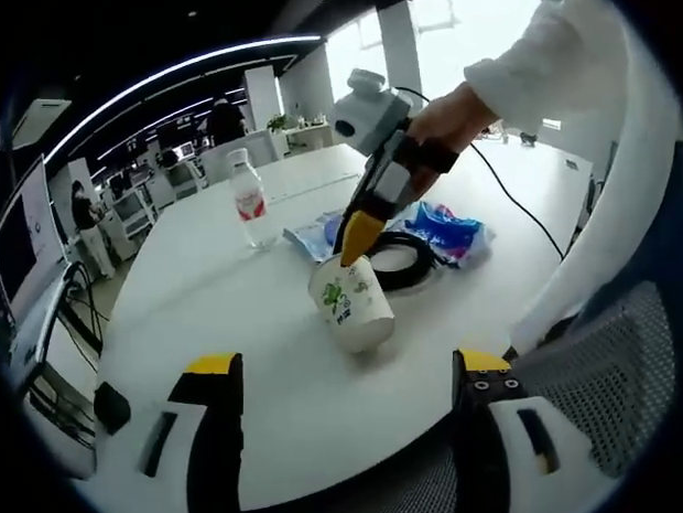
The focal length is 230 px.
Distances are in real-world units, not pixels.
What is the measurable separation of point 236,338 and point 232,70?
618.8 centimetres

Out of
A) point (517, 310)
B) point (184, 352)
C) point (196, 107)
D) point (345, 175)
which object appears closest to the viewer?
point (517, 310)

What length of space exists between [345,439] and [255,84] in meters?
6.358

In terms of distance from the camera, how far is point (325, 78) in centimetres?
379.6

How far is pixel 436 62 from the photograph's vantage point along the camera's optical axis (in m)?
1.871

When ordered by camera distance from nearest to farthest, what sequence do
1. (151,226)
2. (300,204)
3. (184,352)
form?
(184,352) → (300,204) → (151,226)

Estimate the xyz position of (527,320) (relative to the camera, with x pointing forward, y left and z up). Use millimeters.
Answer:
(190, -206, -73)

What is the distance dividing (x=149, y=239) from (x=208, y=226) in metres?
0.314

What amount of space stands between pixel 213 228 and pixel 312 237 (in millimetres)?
321

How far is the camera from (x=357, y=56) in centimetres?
286.2

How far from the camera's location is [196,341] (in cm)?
24.5

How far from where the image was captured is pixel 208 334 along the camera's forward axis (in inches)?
10.00

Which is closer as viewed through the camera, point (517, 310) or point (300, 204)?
point (517, 310)

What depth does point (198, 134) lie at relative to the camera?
101.97 inches

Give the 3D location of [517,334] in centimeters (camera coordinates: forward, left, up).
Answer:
(18.2, -18.4, -8.4)

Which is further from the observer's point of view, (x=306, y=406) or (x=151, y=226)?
(x=151, y=226)

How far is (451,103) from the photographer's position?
183 millimetres

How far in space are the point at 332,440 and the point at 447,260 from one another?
25.3 cm

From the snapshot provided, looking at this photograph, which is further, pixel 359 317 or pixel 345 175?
pixel 345 175

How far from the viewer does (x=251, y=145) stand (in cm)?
116.5

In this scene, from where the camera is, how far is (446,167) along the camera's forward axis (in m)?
0.228

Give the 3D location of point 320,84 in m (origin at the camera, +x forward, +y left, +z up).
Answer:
(4.022, 0.495, 3.727)

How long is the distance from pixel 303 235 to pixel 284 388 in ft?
0.819
